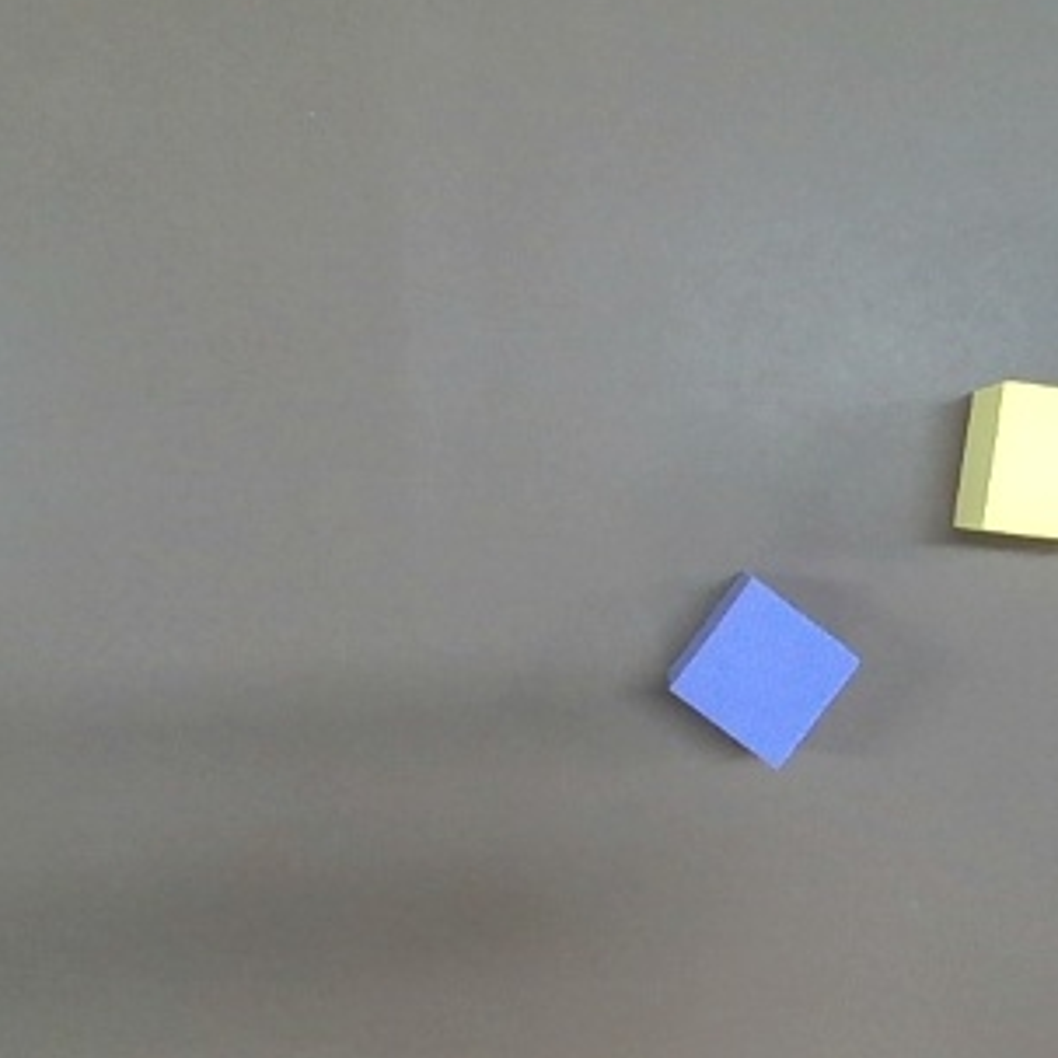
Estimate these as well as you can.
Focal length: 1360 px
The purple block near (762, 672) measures 6cm across.
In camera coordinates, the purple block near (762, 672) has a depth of 58cm.
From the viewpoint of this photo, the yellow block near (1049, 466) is 56cm away.
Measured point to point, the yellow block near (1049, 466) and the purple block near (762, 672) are 15cm apart.
